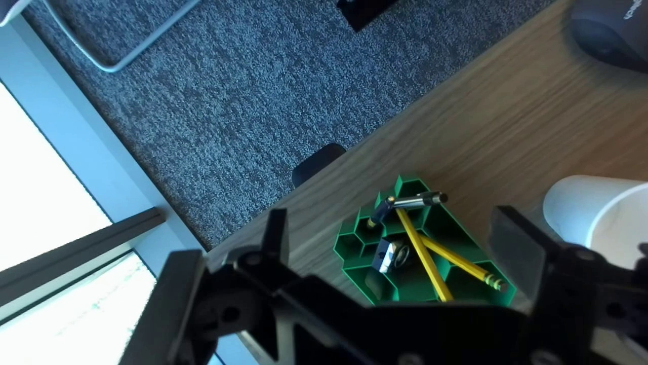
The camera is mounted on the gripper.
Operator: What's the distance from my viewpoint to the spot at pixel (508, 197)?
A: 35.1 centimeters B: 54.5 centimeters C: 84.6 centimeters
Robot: A
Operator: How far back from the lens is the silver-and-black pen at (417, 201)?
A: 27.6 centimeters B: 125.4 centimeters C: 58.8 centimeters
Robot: A
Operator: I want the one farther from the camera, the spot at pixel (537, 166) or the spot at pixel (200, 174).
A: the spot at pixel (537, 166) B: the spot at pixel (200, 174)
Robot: B
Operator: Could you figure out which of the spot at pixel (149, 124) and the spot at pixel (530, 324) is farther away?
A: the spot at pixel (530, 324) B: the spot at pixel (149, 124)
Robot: B
